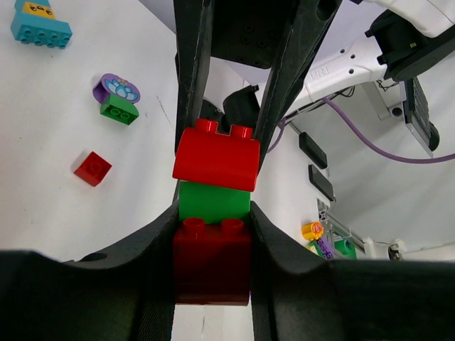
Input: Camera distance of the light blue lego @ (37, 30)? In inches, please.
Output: 14.3 inches
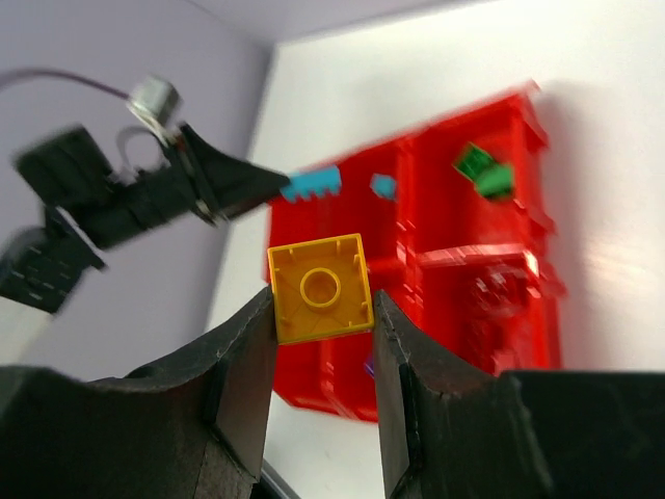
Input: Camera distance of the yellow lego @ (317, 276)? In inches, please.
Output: 5.4 inches
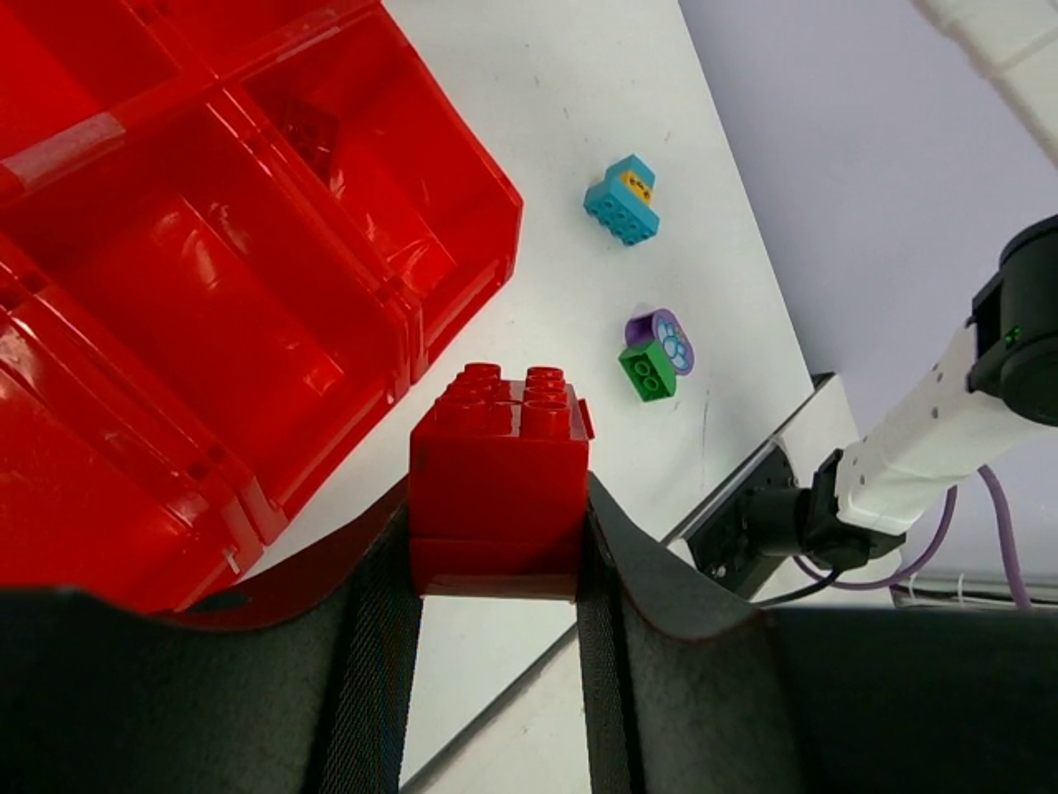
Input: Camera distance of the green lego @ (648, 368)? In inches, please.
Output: 21.4 inches
